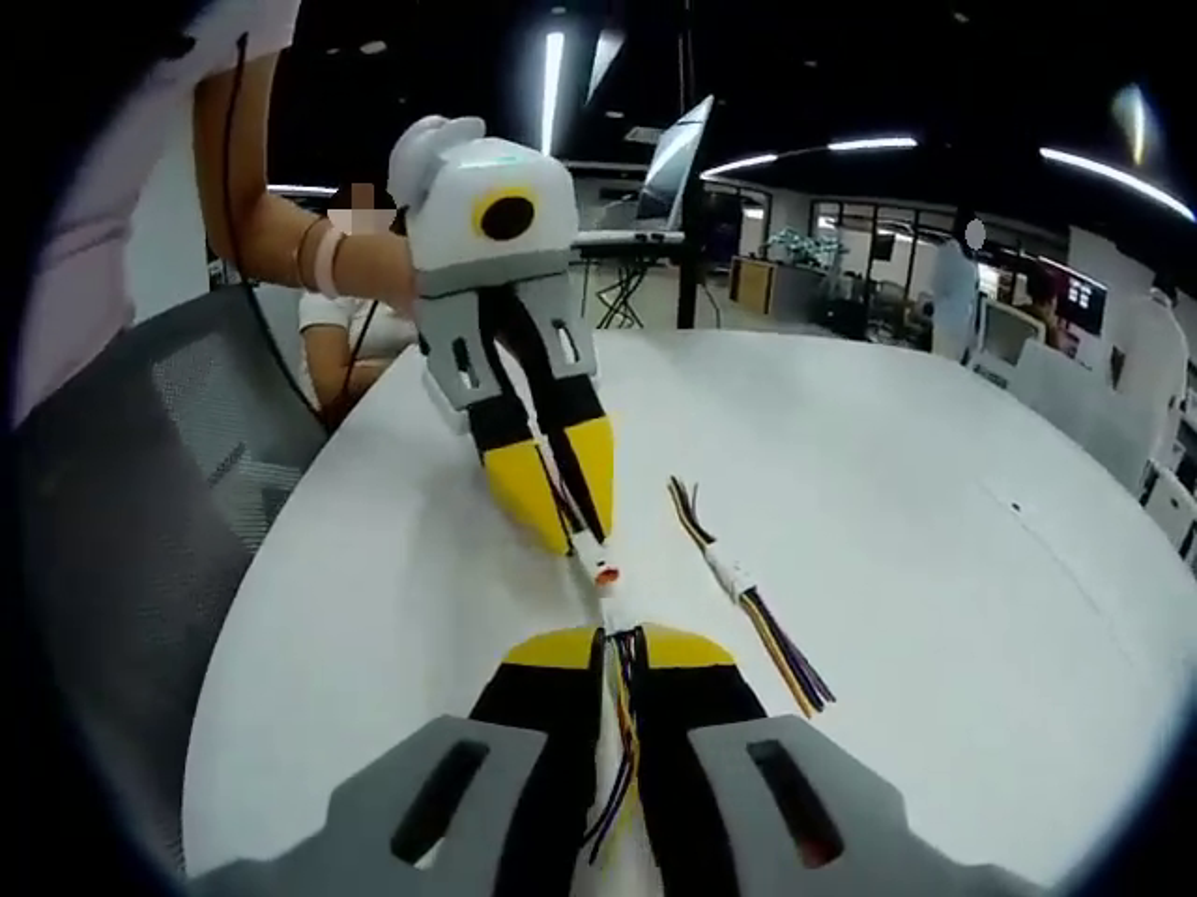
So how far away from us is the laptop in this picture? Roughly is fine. About 22 inches.
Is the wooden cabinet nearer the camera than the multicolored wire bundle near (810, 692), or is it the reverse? The multicolored wire bundle is closer to the camera.
